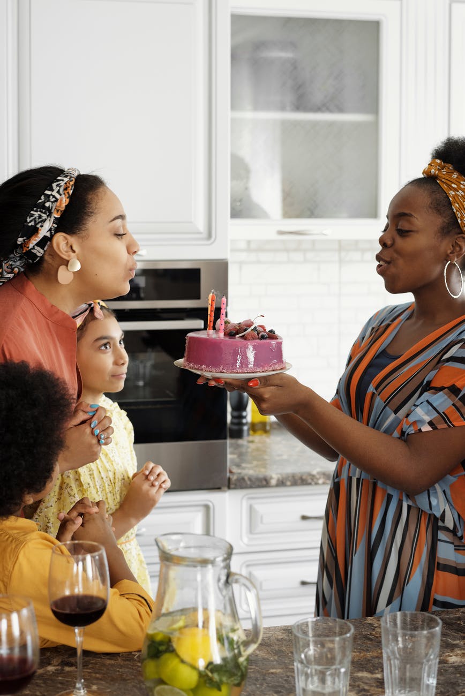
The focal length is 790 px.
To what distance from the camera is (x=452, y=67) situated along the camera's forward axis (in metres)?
2.85

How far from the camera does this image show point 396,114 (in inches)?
112

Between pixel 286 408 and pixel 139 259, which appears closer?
pixel 286 408

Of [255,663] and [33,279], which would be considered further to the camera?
[33,279]

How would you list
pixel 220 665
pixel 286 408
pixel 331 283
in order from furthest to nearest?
pixel 331 283 → pixel 286 408 → pixel 220 665

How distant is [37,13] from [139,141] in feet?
1.56

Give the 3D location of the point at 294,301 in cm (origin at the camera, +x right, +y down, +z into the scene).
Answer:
(26, -20, 335)

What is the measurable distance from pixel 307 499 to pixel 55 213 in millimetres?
1559

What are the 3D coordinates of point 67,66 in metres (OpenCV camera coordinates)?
(-0.51, -0.87, 2.44)

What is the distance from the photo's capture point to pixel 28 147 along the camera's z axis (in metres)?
2.44

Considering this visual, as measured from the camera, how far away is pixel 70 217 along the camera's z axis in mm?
1607

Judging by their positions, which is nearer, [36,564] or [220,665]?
[220,665]

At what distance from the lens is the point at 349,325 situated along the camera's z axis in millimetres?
3416

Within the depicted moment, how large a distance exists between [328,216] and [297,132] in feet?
1.04

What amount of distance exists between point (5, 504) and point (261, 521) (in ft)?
5.79

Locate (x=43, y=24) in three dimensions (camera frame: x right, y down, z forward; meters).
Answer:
(-0.57, -0.98, 2.41)

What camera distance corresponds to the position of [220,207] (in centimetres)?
258

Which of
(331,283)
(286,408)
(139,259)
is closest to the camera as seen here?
(286,408)

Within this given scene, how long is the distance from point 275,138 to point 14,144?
35.6 inches

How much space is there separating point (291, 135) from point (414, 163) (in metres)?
0.47

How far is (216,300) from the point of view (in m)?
2.59

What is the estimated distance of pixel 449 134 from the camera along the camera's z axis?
9.48 feet

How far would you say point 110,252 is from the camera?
1654mm
